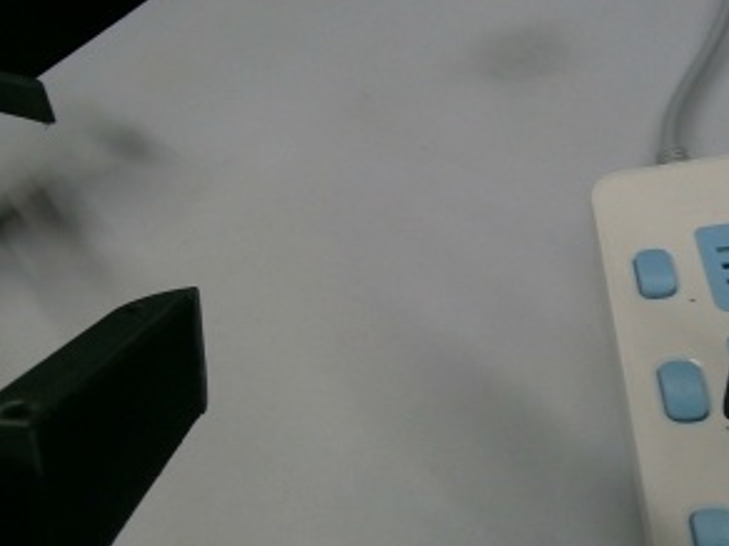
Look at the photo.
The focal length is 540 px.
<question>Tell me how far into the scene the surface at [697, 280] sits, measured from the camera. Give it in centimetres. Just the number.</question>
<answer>16.8</answer>
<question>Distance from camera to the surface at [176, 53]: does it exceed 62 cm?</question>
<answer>no</answer>
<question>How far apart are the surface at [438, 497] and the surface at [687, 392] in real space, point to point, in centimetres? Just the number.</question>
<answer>9.0</answer>
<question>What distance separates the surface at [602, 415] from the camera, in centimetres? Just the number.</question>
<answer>18.3</answer>
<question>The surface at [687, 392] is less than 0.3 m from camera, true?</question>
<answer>yes</answer>
